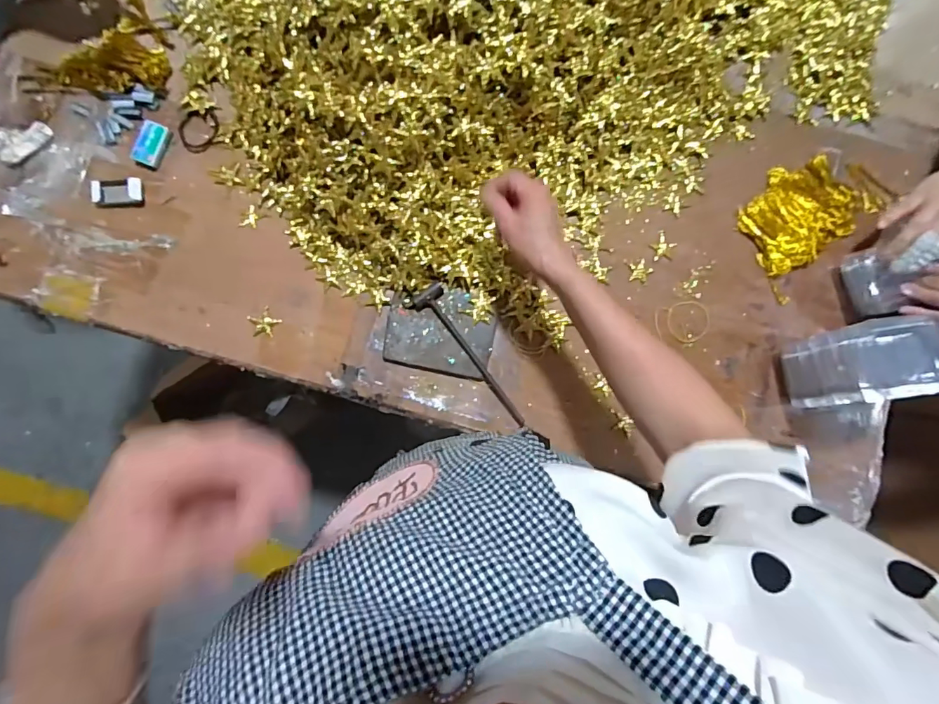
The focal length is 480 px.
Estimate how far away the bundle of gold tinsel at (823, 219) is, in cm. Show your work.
Opposite edges: (756, 260), (872, 175)
Actual size across the view ~ 18.8 cm
Apparent size = sqrt((872 - 756)**2 + (260 - 175)**2) = 144 px
Distance = focal length * actual size / apparent size = 480 * 18.8 / 144 = 62.7 cm
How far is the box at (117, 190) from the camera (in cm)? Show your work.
Opposite edges: (90, 193), (144, 191)
Actual size across the view ~ 6.6 cm
Apparent size = sqrt((144 - 90)**2 + (193 - 191)**2) = 54 px
Distance = focal length * actual size / apparent size = 480 * 6.6 / 54 = 58.7 cm
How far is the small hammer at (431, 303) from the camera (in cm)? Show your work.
Opposite edges: (404, 301), (526, 430)
Actual size across the view ~ 21.6 cm
Apparent size = sqrt((526 - 404)**2 + (430 - 301)**2) = 178 px
Distance = focal length * actual size / apparent size = 480 * 21.6 / 178 = 58.2 cm
